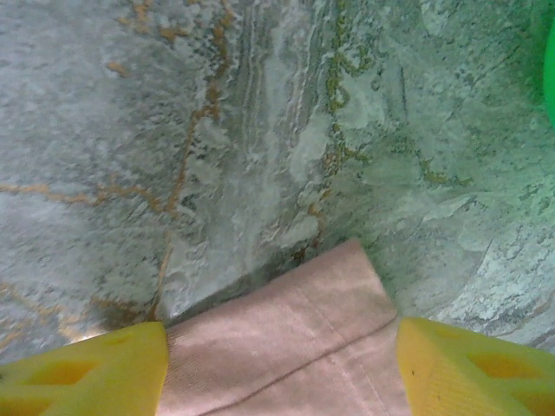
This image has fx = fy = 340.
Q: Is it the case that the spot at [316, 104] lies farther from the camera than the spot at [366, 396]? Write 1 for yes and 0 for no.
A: 0
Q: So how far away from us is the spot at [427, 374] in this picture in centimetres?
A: The distance from the camera to the spot at [427, 374] comes out to 8 centimetres.
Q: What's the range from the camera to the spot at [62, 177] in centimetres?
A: The camera is separated from the spot at [62, 177] by 8 centimetres.
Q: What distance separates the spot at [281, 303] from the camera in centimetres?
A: The distance from the camera to the spot at [281, 303] is 9 centimetres.
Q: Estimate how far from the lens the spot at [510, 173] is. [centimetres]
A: Looking through the camera, the spot at [510, 173] is about 10 centimetres away.
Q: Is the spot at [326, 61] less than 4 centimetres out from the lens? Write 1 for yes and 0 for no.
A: 0
